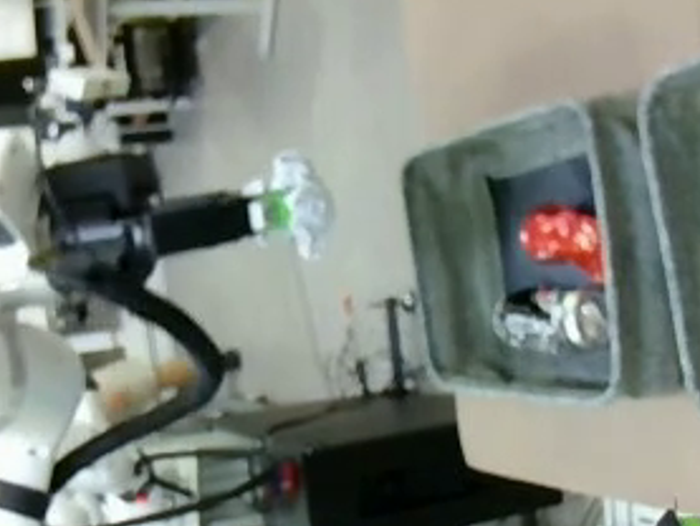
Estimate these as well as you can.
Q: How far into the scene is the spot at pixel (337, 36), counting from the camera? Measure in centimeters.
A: 341.2 centimetres.
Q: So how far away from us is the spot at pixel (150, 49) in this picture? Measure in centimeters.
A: 555.7 centimetres.
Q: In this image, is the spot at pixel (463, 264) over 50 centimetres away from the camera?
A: Yes.
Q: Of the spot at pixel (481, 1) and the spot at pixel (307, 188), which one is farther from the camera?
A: The spot at pixel (481, 1).
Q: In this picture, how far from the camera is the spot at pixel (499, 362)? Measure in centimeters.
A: 88.4 centimetres.
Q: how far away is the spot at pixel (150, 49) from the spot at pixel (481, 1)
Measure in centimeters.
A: 499.8 centimetres.
